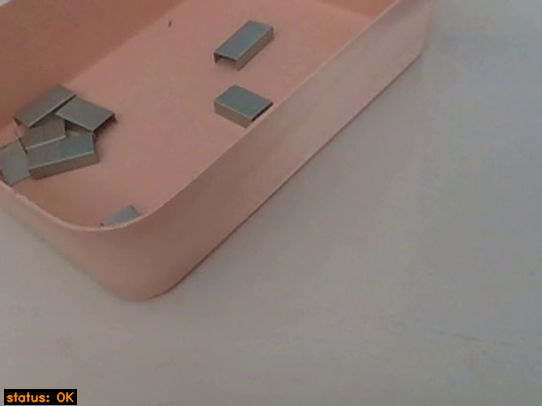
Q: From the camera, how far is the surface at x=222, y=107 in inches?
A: 9.8
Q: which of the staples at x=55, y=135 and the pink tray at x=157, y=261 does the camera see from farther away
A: staples
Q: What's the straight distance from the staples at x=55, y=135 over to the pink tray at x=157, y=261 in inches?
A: 3.8
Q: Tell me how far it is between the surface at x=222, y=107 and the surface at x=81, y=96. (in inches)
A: 2.6
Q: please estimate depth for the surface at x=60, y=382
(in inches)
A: 7.1
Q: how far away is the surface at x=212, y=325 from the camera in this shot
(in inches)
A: 7.5
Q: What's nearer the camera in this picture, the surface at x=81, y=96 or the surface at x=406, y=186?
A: surface at x=406, y=186
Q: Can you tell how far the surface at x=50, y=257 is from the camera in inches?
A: 8.3
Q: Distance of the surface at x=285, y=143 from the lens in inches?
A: 8.0
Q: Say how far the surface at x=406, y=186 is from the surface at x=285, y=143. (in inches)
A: 1.8
